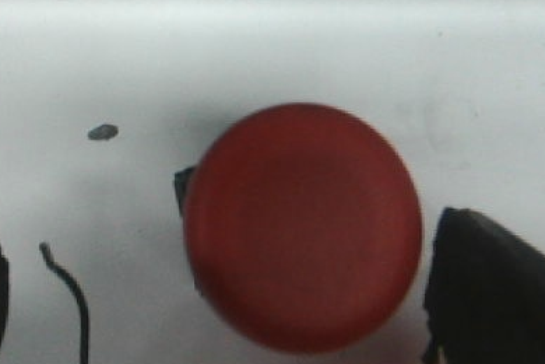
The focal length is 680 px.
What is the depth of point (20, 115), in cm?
18.3
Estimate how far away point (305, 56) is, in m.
0.192
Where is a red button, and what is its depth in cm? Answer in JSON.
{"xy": [303, 212], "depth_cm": 11.2}
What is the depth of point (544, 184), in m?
0.190
